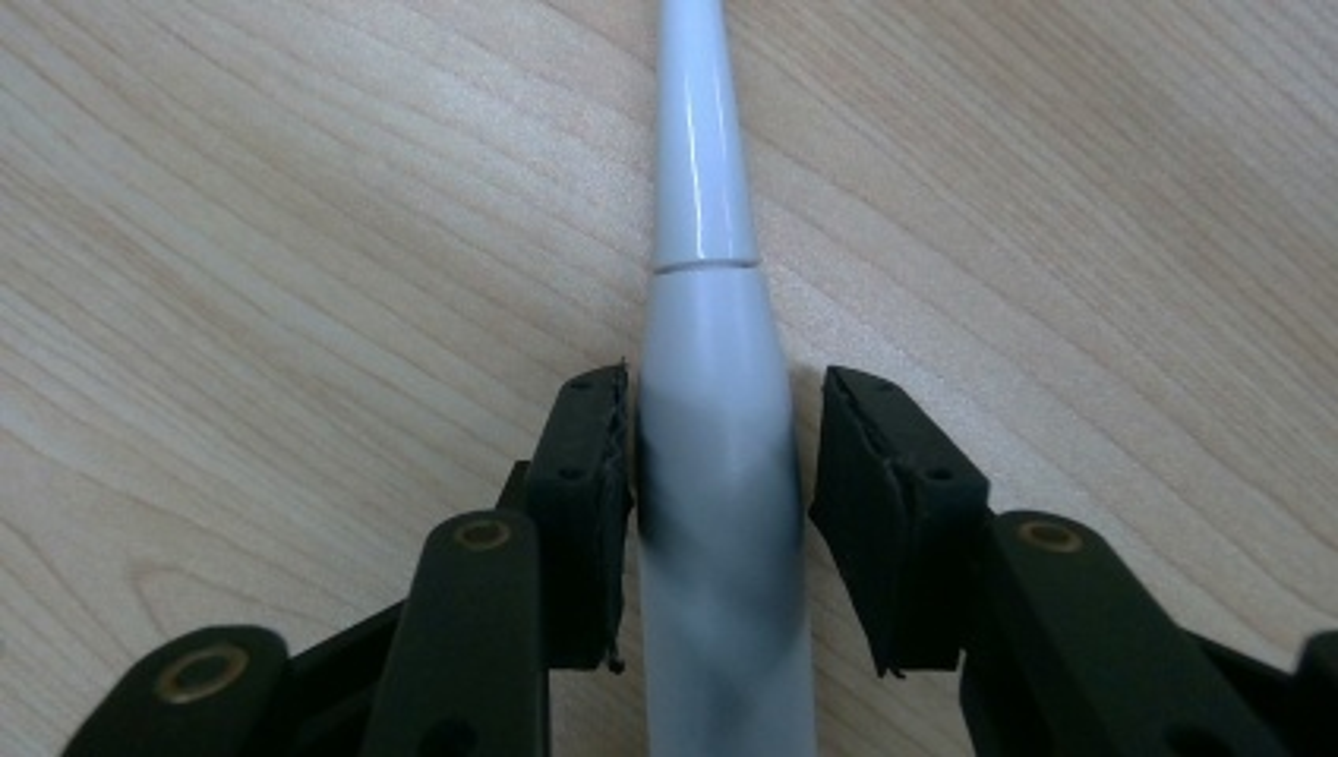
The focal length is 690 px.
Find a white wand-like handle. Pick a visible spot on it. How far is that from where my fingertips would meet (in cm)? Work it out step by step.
Where the fingertips would meet: pixel (722, 418), depth ≈ 11.2 cm
White wand-like handle: pixel (695, 162), depth ≈ 8.6 cm
Ahead = object depth − fingertip depth = 8.6 − 11.2 = -2.6 cm
Right of the fingertips ≈ -0.5 cm
Down from the fingertips ≈ -3.4 cm
Distance = √(ahead² + right² + down²) = √((-2.6)² + (-0.5)² + (-3.4)²) = 4.3 cm
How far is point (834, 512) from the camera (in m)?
0.088
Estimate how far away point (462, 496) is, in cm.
11.5
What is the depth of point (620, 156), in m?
0.113
